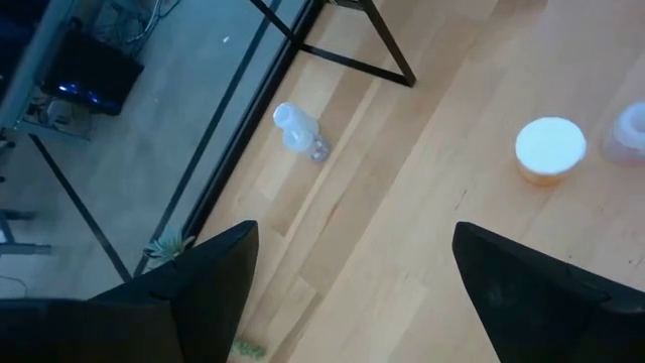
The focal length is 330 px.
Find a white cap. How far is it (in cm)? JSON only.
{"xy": [551, 149], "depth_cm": 24.8}
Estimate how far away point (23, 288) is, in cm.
273.8
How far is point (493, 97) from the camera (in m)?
0.341
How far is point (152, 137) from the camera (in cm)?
225.0
